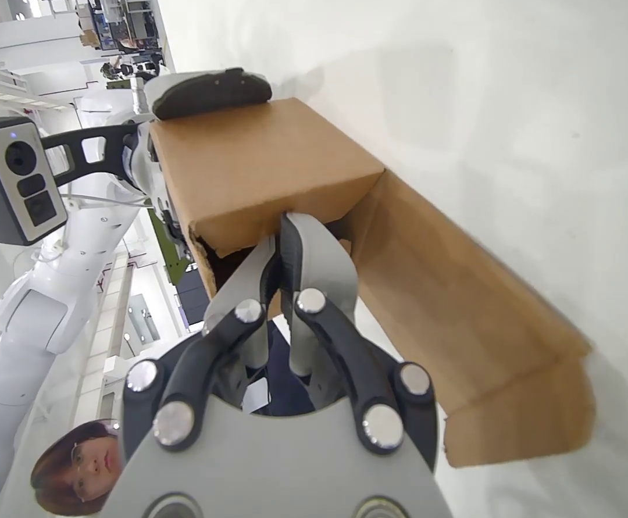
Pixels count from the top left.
i need the depth for the carton seen at 258,170
A. 107 millimeters B. 160 millimeters C. 71 millimeters
A. 107 millimeters
Estimate how far from the lens point 66,241 is.
A. 152 millimeters B. 290 millimeters
B. 290 millimeters
point 224,304 or point 24,51 nearer to camera
A. point 24,51 B. point 224,304
B. point 224,304
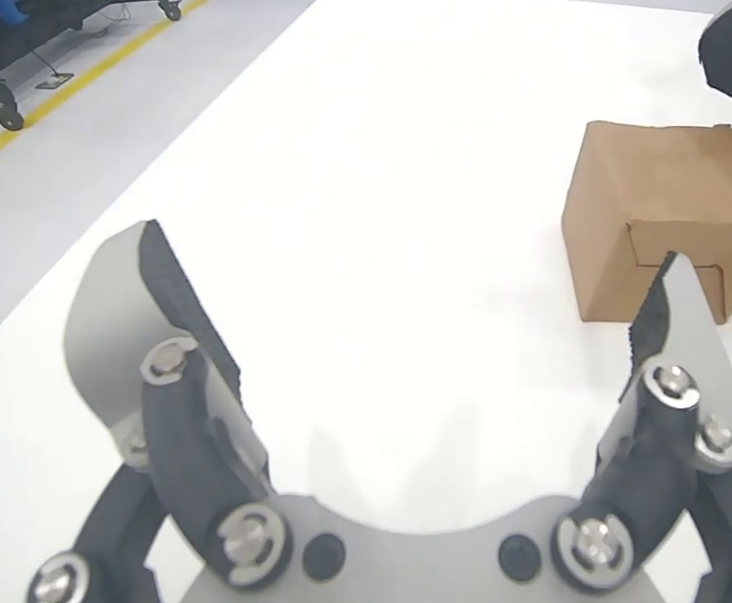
i need the depth for point 296,517
A. 102 millimeters B. 69 millimeters
B. 69 millimeters
Estimate how far from the lens the carton seen at 676,199 is.
A. 184 millimeters B. 49 millimeters C. 95 millimeters
A. 184 millimeters
point 186,373 or point 24,18 nearer to camera
A. point 24,18 B. point 186,373
B. point 186,373
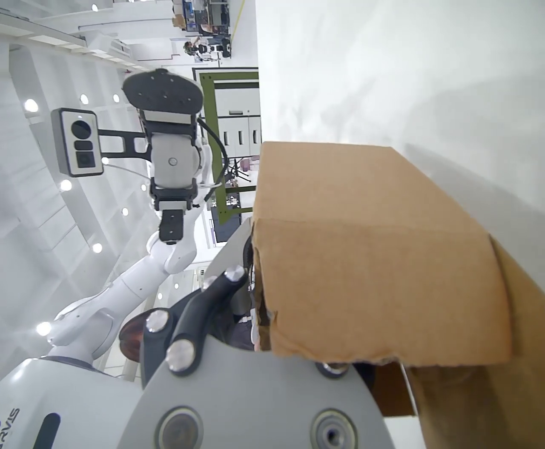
i need the depth for the carton seen at 375,289
A. 35 millimeters B. 54 millimeters
B. 54 millimeters
Estimate how far from the lens point 164,78 is.
A. 290 millimeters B. 137 millimeters
B. 137 millimeters
point 104,31 or point 51,355 nearer to camera
A. point 104,31 B. point 51,355
B. point 51,355
